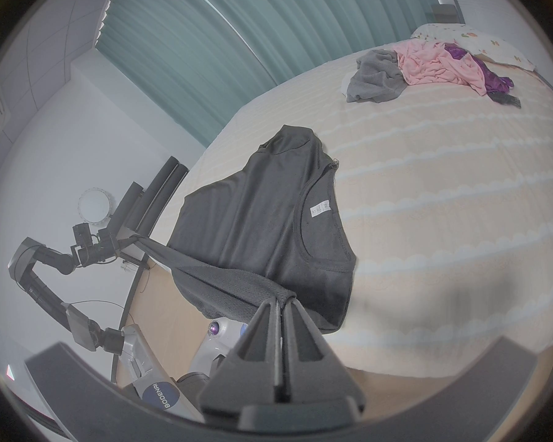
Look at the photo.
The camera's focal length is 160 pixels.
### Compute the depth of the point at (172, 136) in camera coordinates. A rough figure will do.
78 in

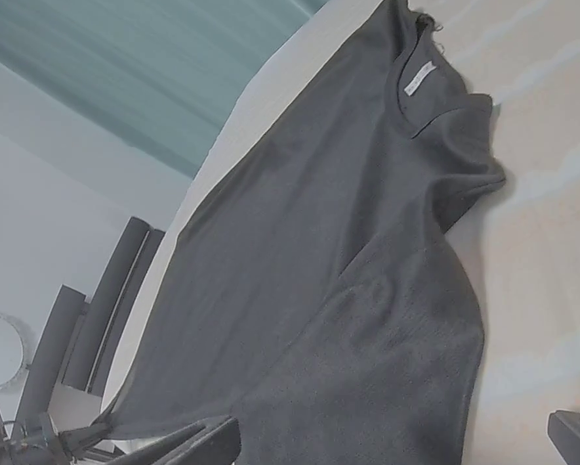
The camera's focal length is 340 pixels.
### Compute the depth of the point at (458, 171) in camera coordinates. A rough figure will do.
6 in

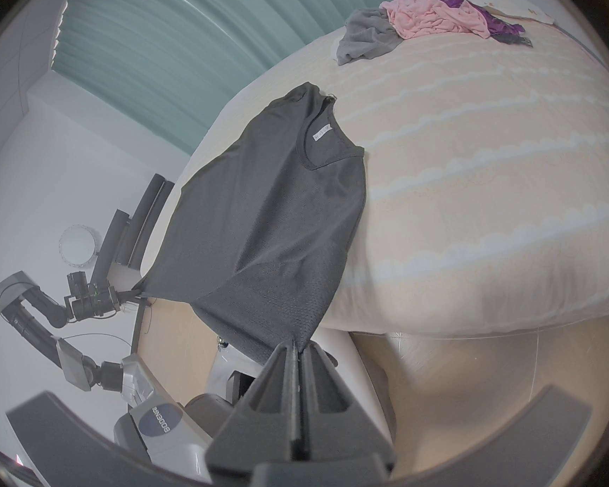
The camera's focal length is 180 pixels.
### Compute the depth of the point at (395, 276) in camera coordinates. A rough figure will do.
5 in

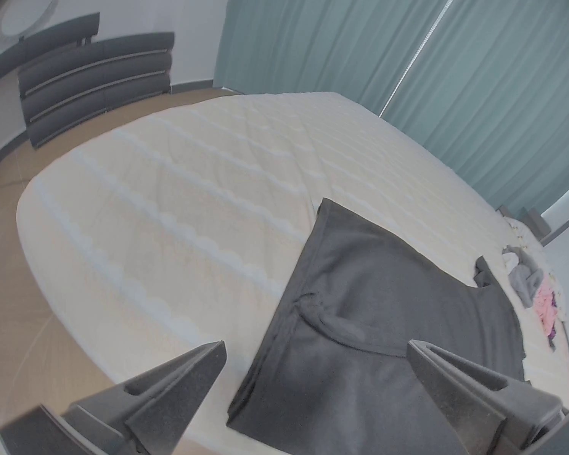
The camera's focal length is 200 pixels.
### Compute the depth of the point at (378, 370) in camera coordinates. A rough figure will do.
6 in

